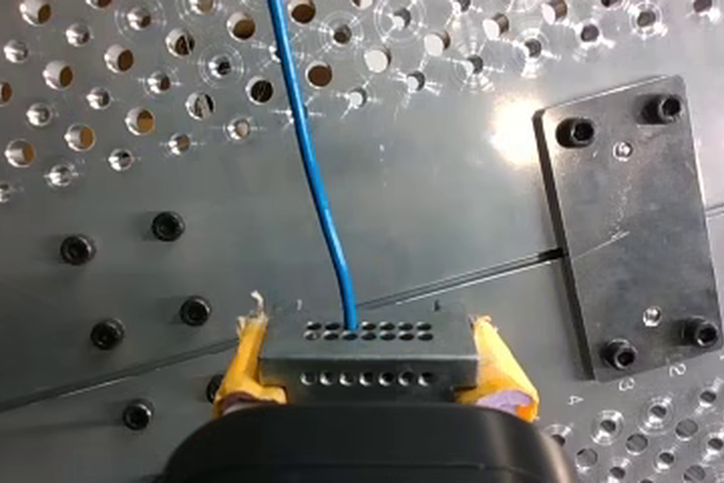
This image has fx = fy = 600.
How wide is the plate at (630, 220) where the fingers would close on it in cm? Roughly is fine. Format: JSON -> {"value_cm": 5}
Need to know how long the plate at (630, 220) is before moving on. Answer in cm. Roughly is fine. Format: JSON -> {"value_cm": 10}
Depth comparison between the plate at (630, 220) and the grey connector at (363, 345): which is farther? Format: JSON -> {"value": "plate"}
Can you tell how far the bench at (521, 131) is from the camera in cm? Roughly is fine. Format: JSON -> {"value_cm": 21}
